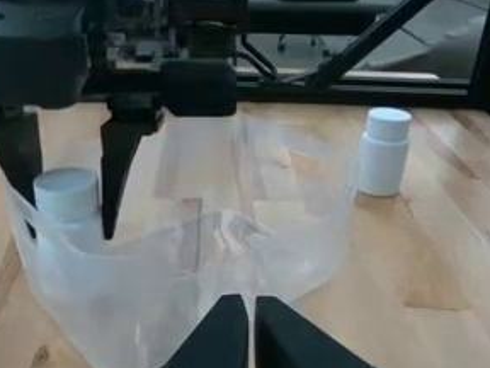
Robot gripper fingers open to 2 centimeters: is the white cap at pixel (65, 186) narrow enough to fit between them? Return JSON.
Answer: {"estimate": false}
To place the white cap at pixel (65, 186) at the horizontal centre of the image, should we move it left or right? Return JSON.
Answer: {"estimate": "right"}
